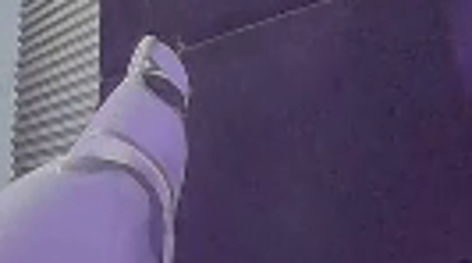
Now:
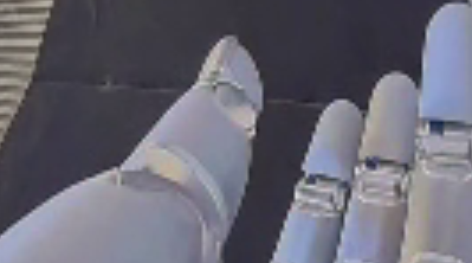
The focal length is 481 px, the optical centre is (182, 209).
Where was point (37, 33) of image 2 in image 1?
[92, 29]
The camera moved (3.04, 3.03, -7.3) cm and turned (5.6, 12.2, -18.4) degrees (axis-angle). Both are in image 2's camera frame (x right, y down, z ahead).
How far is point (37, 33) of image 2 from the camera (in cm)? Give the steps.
Match in image 1: (92, 29)
Lens distortion: too large to triangulate
Depth ≈ 120.9 cm
